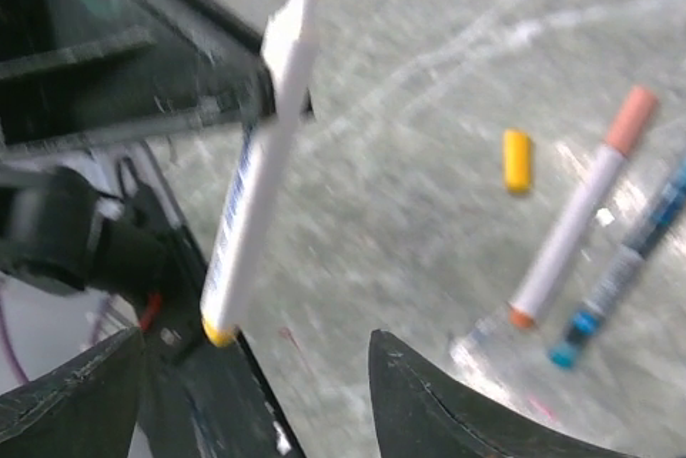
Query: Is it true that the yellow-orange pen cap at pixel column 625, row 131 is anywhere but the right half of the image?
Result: no
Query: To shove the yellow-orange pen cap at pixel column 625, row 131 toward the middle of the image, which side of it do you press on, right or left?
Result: right
